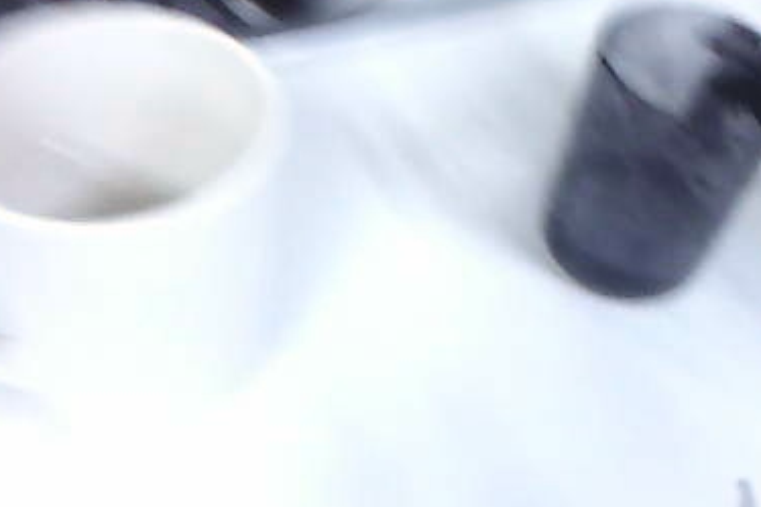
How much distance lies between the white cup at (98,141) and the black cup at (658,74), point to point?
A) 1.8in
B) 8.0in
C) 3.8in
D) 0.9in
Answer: B
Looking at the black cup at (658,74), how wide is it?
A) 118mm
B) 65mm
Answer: B
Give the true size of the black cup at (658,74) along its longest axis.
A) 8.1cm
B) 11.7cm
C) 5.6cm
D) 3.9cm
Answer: B
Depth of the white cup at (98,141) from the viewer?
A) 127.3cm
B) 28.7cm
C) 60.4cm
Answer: B
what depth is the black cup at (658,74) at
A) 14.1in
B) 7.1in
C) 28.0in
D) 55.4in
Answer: A
